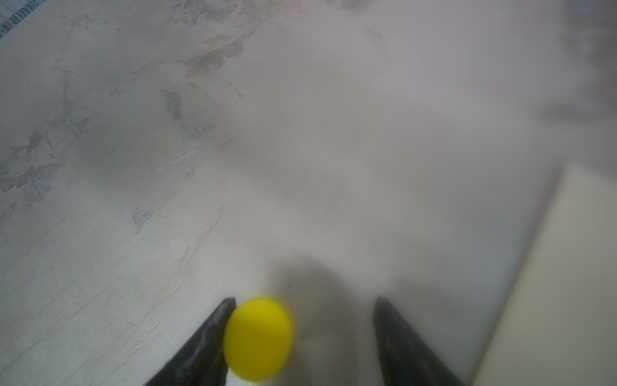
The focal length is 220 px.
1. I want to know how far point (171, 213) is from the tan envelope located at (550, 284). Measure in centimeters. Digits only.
21.6
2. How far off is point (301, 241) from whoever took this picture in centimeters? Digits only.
12.9
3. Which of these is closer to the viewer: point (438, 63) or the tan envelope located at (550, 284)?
tan envelope located at (550, 284)
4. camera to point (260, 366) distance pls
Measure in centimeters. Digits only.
7.3
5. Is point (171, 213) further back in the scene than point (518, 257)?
yes
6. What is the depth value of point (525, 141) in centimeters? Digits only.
12.7
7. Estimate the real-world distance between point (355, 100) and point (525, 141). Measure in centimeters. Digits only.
10.4
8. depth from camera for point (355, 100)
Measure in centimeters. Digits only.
15.7
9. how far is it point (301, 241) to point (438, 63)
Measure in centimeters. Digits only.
15.3
